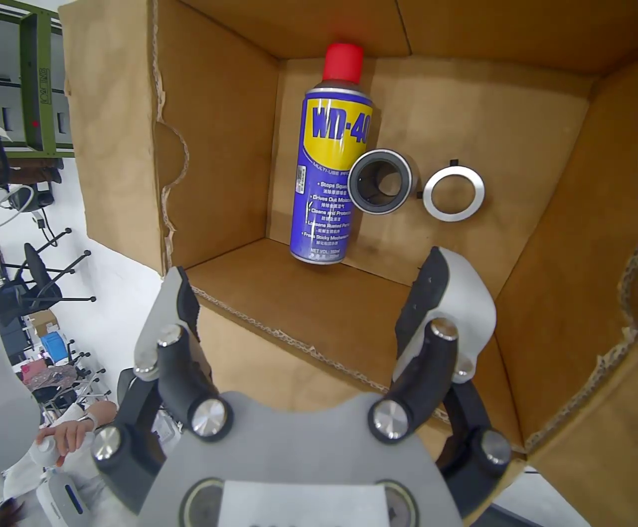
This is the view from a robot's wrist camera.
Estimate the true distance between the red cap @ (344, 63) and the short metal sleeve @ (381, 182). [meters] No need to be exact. approx. 0.11 m
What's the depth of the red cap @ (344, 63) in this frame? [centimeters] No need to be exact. approx. 19 cm
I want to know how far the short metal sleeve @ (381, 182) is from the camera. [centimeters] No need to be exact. approx. 24 cm
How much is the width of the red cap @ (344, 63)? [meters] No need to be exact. approx. 0.03 m
